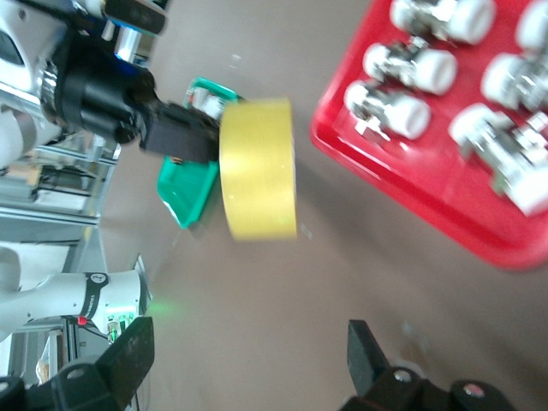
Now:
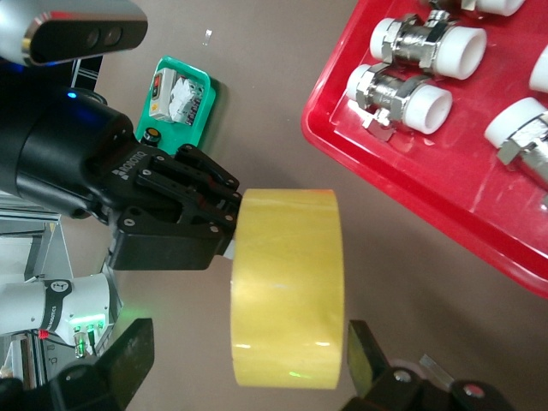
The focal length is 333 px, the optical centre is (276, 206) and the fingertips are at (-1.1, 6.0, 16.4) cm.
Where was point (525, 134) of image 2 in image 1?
[477, 132]
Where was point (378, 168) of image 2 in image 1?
[369, 165]
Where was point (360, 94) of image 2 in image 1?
[356, 106]
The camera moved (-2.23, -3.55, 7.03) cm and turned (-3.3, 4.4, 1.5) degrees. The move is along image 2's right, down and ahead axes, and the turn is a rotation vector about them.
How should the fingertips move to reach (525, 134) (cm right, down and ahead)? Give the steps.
Same point in image 1: (477, 132)
Lens distortion: small
Without the rotation = (477, 132) rotated by (3.3, -4.4, -1.5) degrees = (444, 110)
Shift in x = 444 − 525 = -81 px
Pixels from centre = 444 − 276 = 168 px
Depth = (focal length × move right − pixels from centre × move ahead) / shift = (333 × (-2.23) − 168 × 7.03) / (-81) = (-742.59 − 1181.04) / (-81) = -1923.63 / (-81) = 23.7 cm
Right of the camera ≈ 18.0 cm
Down from the camera ≈ -5.3 cm
Offset = (right, down, depth) − fingertips = (18.0, -5.3, 23.7) − (-1.1, 6.0, 16.4) = (19.1, -11.3, 7.3) cm
Would the fingertips close on that exact spot? no
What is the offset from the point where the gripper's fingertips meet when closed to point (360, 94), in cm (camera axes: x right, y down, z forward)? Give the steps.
Same point in image 1: (356, 106)
Lens distortion: small
Without the rotation = (356, 106) rotated by (3.3, -4.4, -1.5) degrees = (328, 85)
Shift in x = 328 − 360 = -32 px
Pixels from centre = 328 − 276 = 52 px
Depth = (focal length × move right − pixels from centre × move ahead) / shift = (333 × (-2.23) − 52 × 7.03) / (-32) = (-742.59 − 365.56) / (-32) = -1108.15 / (-32) = 34.6 cm
Right of the camera = (x − centre x) × depth / focal length = (360 − 276) × 34.6 / 333 = 8.7 cm
Down from the camera = (y − centre y) × depth / focal length = (94 − 206) × 34.6 / 333 = -11.6 cm
Offset = (right, down, depth) − fingertips = (8.7, -11.6, 34.6) − (-1.1, 6.0, 16.4) = (9.8, -17.6, 18.2) cm
Would the fingertips close on that exact spot? no
